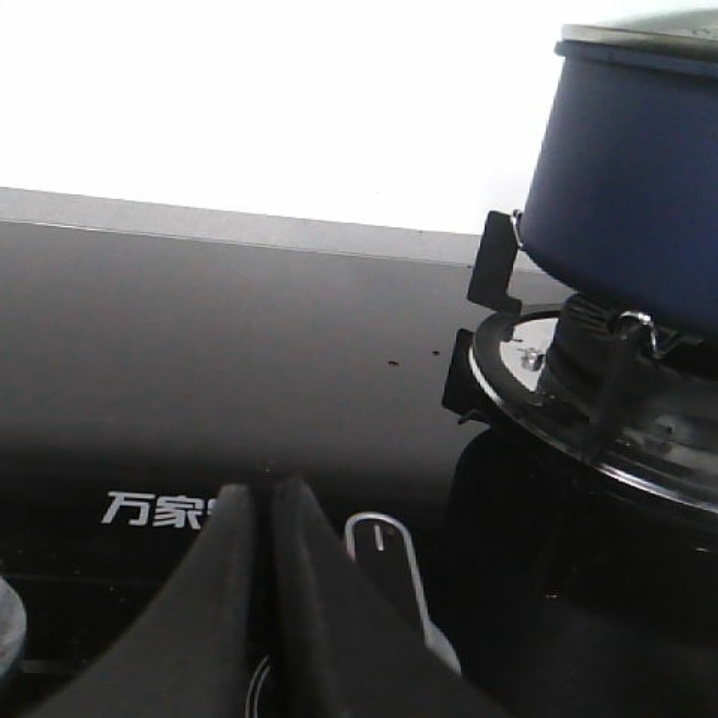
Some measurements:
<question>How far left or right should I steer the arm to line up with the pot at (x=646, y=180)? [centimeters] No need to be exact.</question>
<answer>right: 13</answer>
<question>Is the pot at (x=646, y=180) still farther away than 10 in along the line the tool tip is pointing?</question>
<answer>No.</answer>
